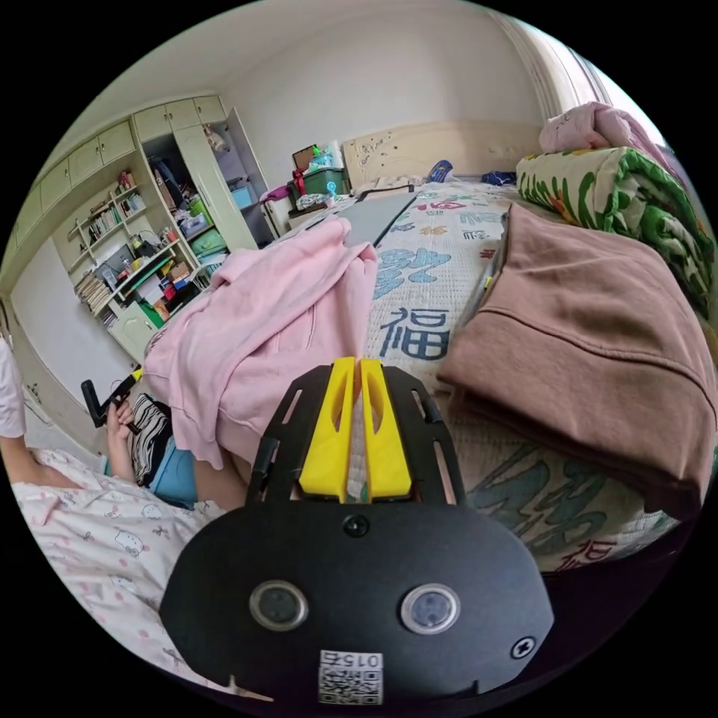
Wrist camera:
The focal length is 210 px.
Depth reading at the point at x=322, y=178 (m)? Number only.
2.01

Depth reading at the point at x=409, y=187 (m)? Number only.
1.60

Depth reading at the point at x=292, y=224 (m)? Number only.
2.36

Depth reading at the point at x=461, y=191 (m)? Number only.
1.08

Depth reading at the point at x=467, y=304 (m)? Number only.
0.30

